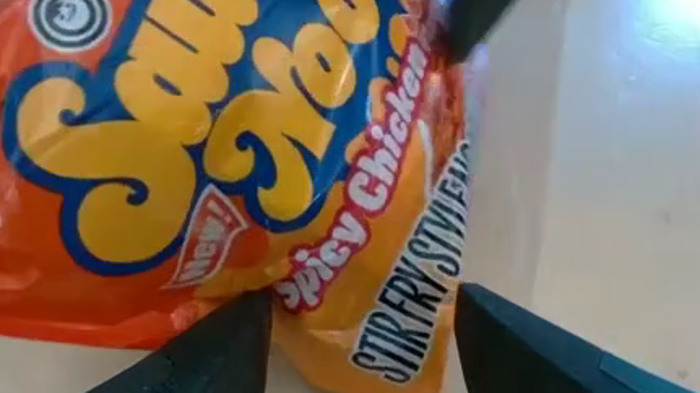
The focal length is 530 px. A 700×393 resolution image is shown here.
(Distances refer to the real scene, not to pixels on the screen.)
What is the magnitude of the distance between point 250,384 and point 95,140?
0.045 m

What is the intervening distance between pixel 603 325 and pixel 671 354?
0.017 m

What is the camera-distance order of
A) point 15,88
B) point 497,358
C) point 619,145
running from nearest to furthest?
point 15,88 < point 497,358 < point 619,145

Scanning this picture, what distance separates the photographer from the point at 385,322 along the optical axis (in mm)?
100

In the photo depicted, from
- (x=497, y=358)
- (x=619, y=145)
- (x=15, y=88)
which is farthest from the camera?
(x=619, y=145)

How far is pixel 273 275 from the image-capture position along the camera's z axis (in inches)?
3.57

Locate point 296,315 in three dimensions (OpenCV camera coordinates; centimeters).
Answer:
(-1.0, 2.2, 9.6)

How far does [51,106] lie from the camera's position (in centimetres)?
6.6

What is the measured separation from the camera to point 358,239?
0.093 meters

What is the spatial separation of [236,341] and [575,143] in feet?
0.455

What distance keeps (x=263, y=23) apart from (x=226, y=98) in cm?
1.4

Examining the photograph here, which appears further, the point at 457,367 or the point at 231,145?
the point at 457,367

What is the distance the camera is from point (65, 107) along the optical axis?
66 mm

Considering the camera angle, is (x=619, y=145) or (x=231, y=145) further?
(x=619, y=145)

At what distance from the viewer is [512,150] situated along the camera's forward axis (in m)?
0.173

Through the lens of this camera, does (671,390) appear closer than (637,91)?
Yes

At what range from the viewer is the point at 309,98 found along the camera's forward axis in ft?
0.281

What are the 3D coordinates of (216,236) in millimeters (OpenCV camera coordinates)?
(-21, 6, 82)

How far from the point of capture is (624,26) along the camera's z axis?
8.32 inches

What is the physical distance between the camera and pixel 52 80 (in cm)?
6.6

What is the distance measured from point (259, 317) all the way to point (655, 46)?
190mm

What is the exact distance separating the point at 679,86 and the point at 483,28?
12.0 cm

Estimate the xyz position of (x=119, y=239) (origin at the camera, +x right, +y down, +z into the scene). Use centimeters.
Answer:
(-3.3, 0.6, 7.3)
